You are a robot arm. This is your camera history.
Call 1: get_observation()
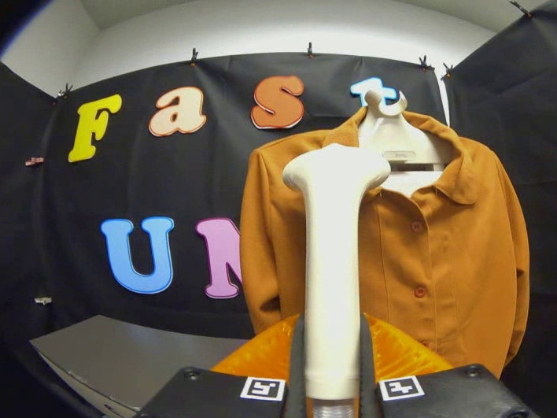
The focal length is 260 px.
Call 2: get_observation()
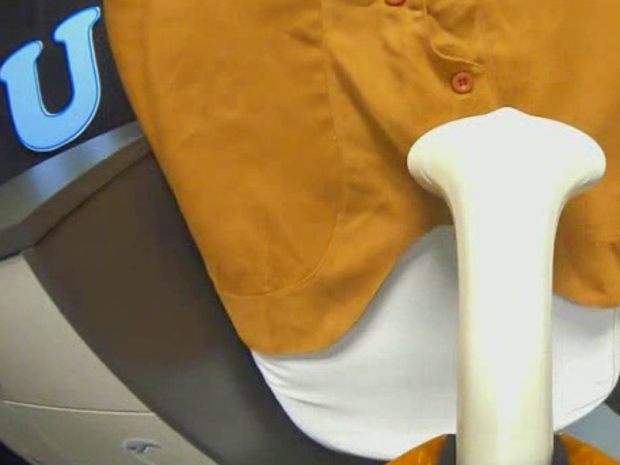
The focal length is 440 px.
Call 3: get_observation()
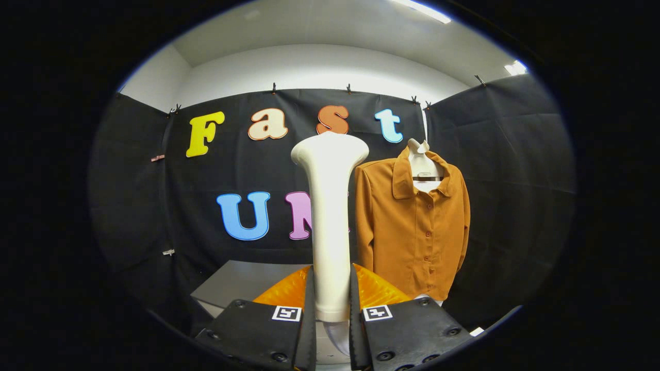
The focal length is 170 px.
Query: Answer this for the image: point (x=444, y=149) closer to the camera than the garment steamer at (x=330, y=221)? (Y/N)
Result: N
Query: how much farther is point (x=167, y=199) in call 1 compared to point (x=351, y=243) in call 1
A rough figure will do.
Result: My estimate is 70 centimetres.
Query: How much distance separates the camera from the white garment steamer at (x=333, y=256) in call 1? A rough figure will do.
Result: Maybe 13 centimetres.
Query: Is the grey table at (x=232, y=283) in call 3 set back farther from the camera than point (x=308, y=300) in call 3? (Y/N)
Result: Y
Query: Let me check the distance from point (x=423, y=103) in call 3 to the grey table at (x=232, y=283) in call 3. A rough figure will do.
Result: Roughly 181 centimetres in a straight line.
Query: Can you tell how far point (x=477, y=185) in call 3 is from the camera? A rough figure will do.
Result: It's about 72 centimetres away.
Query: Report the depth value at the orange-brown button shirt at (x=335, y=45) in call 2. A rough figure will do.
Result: It's 28 centimetres away.
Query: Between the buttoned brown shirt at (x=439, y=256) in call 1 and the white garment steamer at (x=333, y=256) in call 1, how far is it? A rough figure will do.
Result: It comes to 24 centimetres.
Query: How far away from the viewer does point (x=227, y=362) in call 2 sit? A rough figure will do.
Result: Looks like 42 centimetres.
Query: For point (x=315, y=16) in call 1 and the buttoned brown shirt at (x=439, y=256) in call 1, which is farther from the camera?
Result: Point (x=315, y=16) in call 1 sits farther back.
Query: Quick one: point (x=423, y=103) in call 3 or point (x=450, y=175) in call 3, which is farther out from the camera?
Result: Point (x=423, y=103) in call 3 is farther.
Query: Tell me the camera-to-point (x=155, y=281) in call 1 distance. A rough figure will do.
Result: Point (x=155, y=281) in call 1 sits about 81 centimetres away.
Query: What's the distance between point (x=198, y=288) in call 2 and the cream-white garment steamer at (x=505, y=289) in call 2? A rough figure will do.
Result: Roughly 31 centimetres in a straight line.
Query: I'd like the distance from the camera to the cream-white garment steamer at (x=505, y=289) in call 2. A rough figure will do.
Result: Approximately 13 centimetres.
